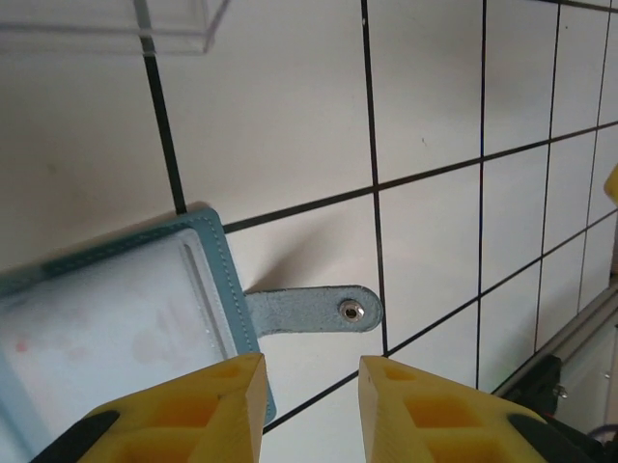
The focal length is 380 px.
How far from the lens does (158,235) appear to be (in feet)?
0.44

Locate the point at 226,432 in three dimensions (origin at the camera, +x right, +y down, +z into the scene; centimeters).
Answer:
(-1.2, 3.1, 5.8)

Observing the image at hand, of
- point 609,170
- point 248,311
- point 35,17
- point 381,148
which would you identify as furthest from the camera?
point 609,170

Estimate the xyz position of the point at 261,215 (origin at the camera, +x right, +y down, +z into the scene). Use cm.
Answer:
(-1.9, -0.8, 16.0)

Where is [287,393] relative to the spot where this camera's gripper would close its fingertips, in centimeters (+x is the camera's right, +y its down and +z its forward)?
(-1.1, 4.3, 9.1)

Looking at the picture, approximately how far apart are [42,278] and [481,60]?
0.823ft

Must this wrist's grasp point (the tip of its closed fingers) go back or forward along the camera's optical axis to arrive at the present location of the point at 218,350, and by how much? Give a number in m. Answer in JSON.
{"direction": "forward", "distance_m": 0.058}

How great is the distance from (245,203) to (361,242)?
0.230 ft

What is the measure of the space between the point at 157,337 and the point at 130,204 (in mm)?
49

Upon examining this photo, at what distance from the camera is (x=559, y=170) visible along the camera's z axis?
0.33 metres

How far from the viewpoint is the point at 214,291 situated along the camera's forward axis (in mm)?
151

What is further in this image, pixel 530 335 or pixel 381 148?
pixel 530 335

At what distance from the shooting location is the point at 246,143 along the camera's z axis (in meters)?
0.15

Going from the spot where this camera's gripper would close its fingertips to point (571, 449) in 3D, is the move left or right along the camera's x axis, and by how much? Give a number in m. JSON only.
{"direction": "right", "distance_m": 0.036}

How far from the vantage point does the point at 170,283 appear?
0.461 feet

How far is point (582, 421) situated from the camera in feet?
1.60

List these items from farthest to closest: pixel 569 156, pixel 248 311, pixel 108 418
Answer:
pixel 569 156, pixel 248 311, pixel 108 418

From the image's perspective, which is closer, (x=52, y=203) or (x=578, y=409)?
(x=52, y=203)

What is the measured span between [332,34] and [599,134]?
0.33m

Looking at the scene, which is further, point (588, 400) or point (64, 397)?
point (588, 400)

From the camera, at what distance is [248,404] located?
0.07m

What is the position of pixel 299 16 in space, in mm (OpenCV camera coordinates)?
(-3, -88, 154)

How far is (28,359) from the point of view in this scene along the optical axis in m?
0.11

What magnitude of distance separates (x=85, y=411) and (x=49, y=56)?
0.11 metres

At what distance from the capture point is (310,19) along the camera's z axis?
0.515 feet

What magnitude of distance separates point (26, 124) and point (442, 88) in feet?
0.64

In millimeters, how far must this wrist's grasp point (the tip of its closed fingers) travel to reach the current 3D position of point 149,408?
41
